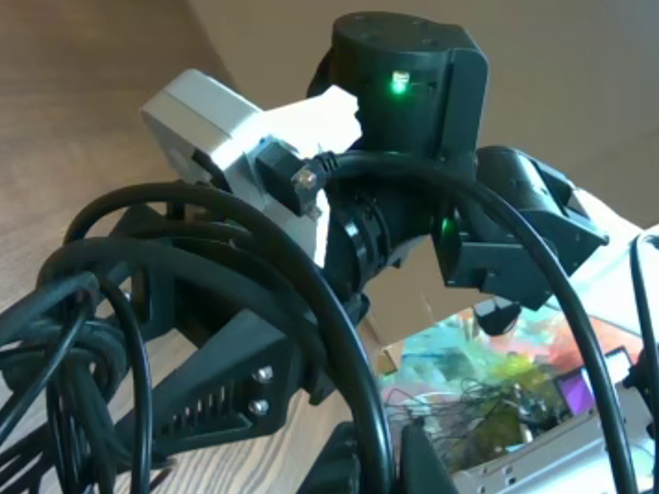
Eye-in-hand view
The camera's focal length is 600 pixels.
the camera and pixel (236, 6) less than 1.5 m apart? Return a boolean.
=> true
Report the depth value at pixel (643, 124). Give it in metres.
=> It's roughly 0.879 m from the lens.
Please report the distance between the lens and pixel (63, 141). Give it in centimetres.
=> Looks like 52.9 cm.
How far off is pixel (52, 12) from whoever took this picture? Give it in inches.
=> I'd say 23.5 in.
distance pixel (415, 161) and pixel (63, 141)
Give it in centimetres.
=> Around 37.1 cm.
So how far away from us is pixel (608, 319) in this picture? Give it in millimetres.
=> 346 mm or so.
